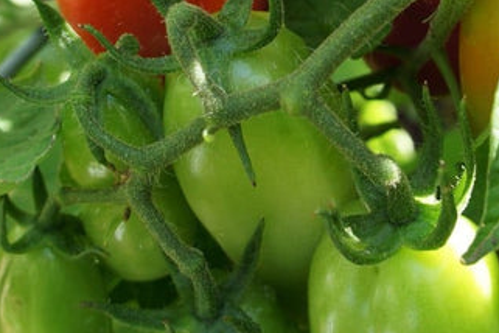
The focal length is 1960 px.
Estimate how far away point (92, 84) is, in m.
0.371
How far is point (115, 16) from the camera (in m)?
0.418
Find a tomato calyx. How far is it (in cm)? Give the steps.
Position in the image: (408, 199)
Edges: (347, 259), (468, 133)
Size in pixels = sqrt((468 - 347)^2 + (259 - 133)^2) = 175 px
Real size: about 3.2 cm
Distance = focal length * real size / size in pixels = 1960 * 3.2 / 175 = 35.8 cm
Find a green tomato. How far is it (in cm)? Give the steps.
Position in the image: (274, 162)
Edges: (255, 13), (296, 290)
Size in pixels = sqrt((296 - 255)^2 + (290 - 13)^2) = 280 px
Real size: about 5.4 cm
Distance = focal length * real size / size in pixels = 1960 * 5.4 / 280 = 37.8 cm
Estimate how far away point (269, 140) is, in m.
0.376
